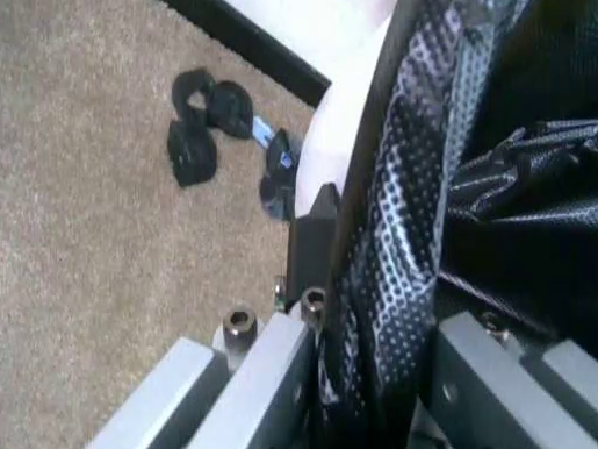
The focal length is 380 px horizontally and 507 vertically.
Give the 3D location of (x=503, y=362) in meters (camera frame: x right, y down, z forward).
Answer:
(0.040, 0.020, 0.074)

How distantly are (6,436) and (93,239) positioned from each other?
147 mm

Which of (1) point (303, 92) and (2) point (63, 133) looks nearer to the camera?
(2) point (63, 133)

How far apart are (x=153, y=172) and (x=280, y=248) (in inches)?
7.05

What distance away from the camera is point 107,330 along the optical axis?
391mm

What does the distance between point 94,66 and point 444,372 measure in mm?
457

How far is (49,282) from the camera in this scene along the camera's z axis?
1.213 feet

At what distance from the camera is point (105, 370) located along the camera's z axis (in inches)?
15.02

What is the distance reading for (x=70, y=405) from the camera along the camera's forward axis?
14.18 inches

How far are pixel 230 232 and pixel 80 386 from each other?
203 millimetres

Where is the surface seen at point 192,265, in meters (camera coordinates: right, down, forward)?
(-0.127, 0.037, 0.452)

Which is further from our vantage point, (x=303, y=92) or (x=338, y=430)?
(x=303, y=92)

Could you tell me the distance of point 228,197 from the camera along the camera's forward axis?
0.49 metres

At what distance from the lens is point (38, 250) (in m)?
0.37

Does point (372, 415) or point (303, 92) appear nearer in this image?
point (372, 415)

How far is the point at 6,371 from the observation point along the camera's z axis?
1.118ft

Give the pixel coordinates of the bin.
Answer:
(346, 128)

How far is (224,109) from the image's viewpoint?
0.51 meters
